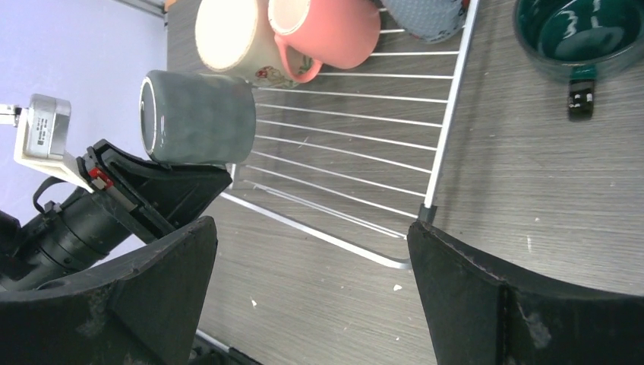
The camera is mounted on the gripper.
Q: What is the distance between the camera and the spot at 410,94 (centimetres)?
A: 39 centimetres from the camera.
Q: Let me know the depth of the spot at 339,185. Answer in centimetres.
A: It's about 45 centimetres away.
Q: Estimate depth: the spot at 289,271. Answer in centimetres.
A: Roughly 52 centimetres.
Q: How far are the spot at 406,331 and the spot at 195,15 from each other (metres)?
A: Around 0.70 metres.
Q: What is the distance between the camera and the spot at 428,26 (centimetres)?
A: It's about 29 centimetres away.
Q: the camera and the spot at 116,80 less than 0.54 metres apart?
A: no
